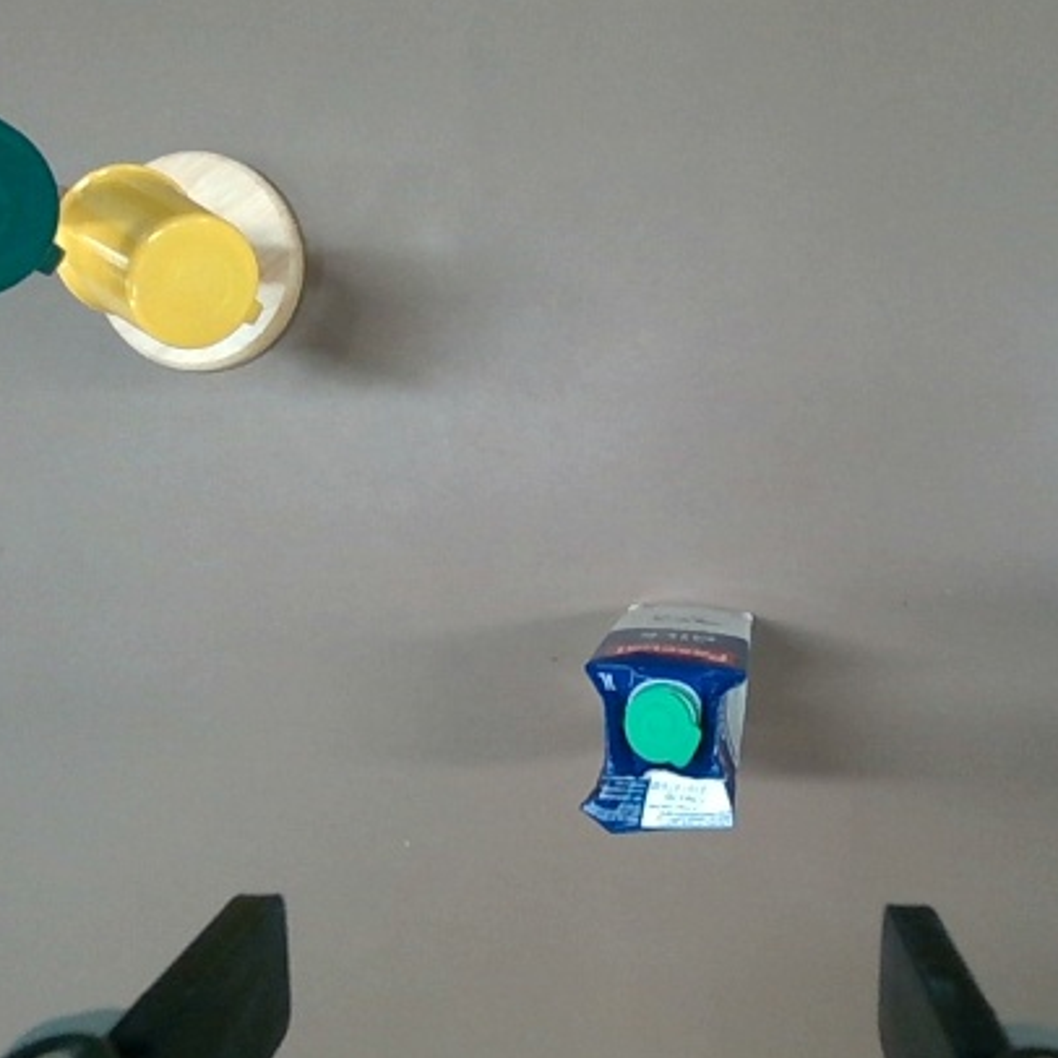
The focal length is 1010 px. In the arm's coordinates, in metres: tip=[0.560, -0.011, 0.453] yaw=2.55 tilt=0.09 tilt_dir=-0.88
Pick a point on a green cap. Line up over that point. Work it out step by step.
Green cap: at (660, 712)
Going straight down, the gripper lands at: (682, 688)
Error right in the picture ≈ -0.009 m
Error up in the picture ≈ -0.010 m
Picture right, in the arm's axes = (cos(yaw), sin(yaw)) = (cos(2.55), sin(2.55)) = (-0.830, 0.558)
Picture up, in the arm's axes = (-sin(yaw), cos(yaw)) = (-0.558, -0.830)
Move = error right × picture right + error up × picture up = -0.009 × (-0.830, 0.558) + (-0.010) × (-0.558, -0.830) = (0.013, 0.003) m
New position = tip + move = (0.560, -0.011) + (0.013, 0.003) = (0.573, -0.008) m
Distance to move = √(0.013² + 0.003²) = 0.013 m
Lined up before the move (within 0.02 m)? 0.013 < 0.02, so yes
